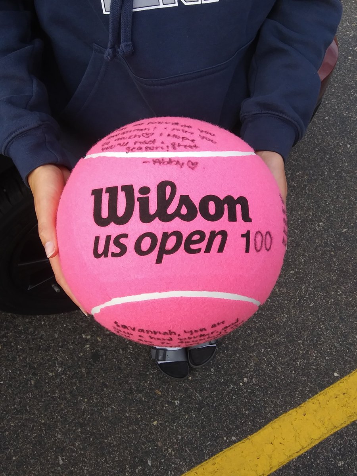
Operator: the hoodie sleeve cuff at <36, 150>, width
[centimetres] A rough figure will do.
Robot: approx. 8 centimetres
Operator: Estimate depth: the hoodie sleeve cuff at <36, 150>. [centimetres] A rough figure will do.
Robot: approx. 77 centimetres
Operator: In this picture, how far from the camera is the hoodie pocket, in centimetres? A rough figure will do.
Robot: approx. 81 centimetres
